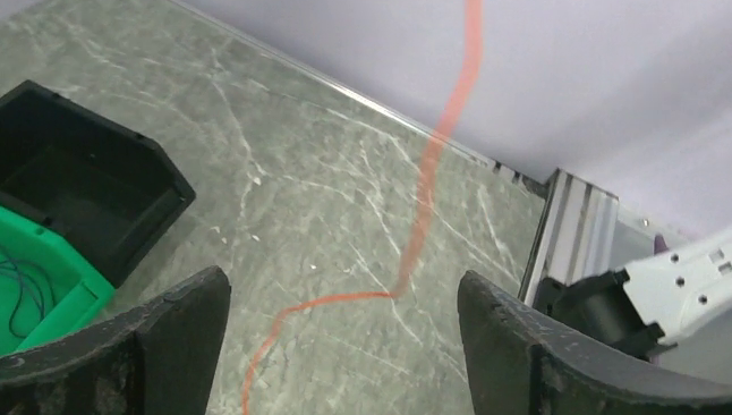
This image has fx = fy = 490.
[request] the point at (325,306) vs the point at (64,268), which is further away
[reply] point at (325,306)
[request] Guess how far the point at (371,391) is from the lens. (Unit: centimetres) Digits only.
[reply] 44.3
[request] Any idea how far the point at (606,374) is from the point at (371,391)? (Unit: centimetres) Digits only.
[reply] 39.8
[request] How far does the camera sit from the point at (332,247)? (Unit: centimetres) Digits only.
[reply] 52.5
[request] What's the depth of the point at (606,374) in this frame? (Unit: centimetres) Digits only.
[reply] 7.3
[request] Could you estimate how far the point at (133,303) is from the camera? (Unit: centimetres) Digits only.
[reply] 43.7
